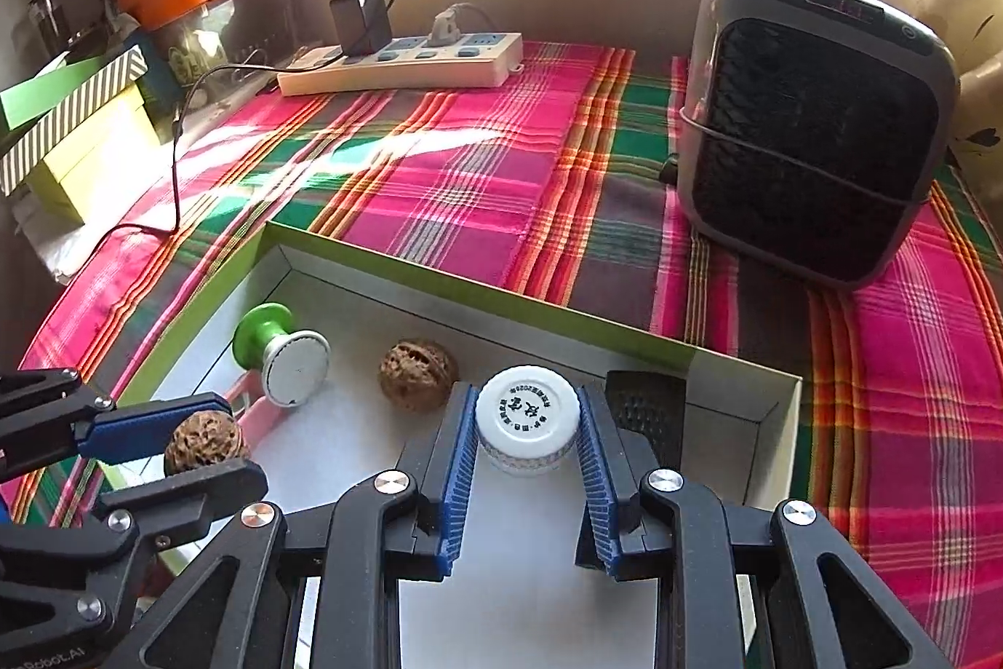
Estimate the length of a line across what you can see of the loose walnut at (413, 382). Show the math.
Physical span: about 2.6 cm
Endpoints: (401, 409), (432, 342)
Span in pixels = sqrt((432 - 401)^2 + (409 - 342)^2) = 74 px
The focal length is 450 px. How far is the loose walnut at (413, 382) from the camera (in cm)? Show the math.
Depth = focal length * physical span / span in pixels = 450 * 2.6 / 74 = 15.8 cm
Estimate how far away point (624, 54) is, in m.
0.379
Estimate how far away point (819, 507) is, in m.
0.122
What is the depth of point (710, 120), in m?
0.163
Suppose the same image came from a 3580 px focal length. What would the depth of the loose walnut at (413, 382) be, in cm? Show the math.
Depth = focal length * physical span / span in pixels = 3580 * 2.6 / 74 = 125.8 cm
